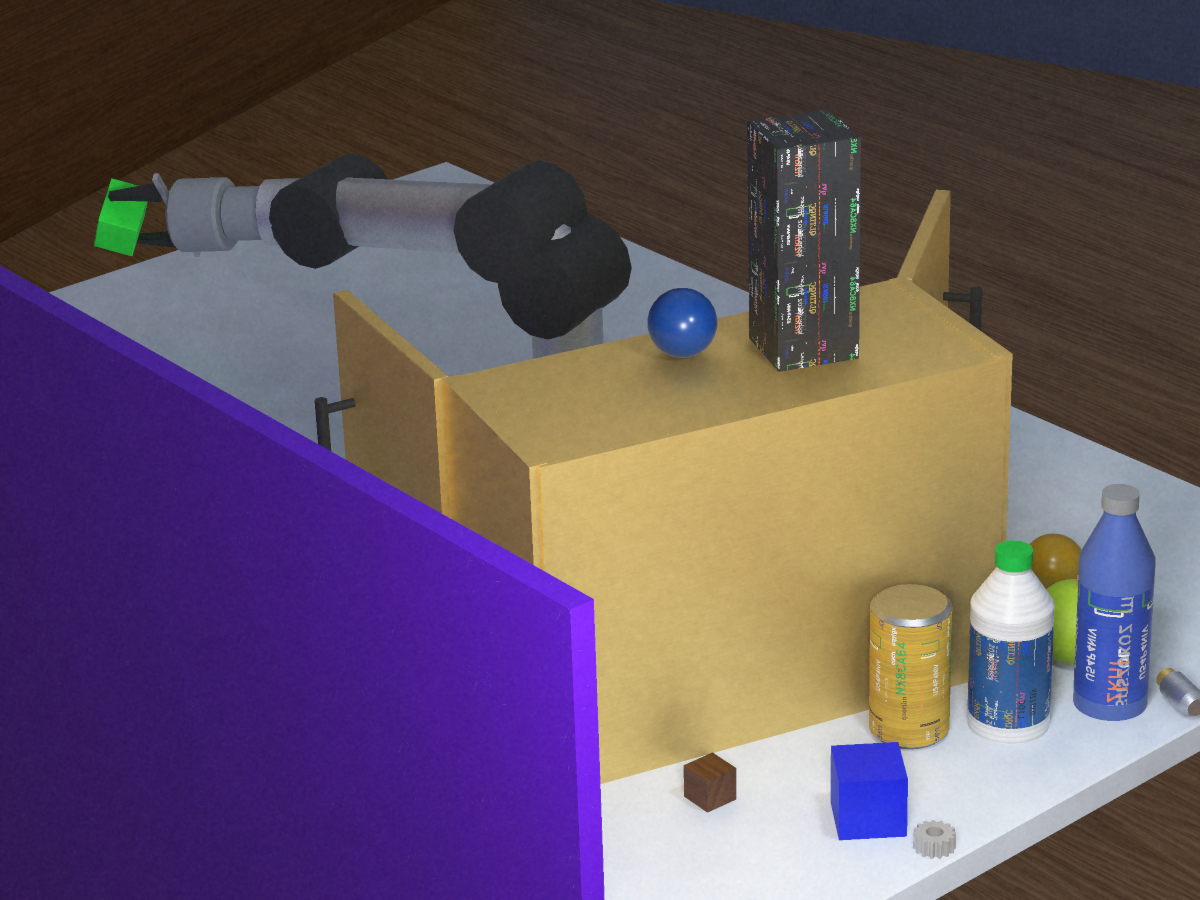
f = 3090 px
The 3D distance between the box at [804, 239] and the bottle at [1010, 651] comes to 0.4 m.
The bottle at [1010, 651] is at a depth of 2.5 m.
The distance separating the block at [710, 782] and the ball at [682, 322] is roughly 0.4 m.
